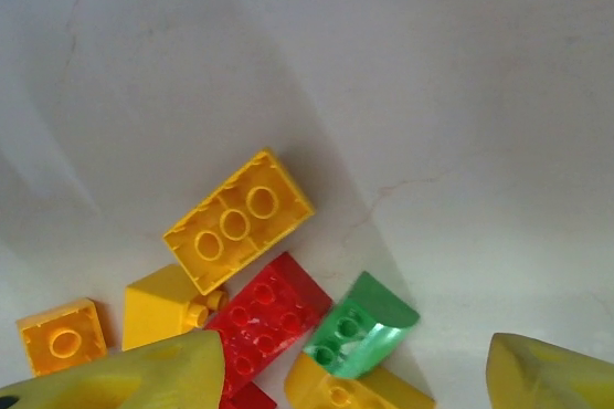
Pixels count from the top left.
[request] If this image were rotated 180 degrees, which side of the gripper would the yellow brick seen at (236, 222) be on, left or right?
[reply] right
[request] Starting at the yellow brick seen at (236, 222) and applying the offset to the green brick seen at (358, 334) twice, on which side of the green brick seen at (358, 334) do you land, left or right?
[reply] right
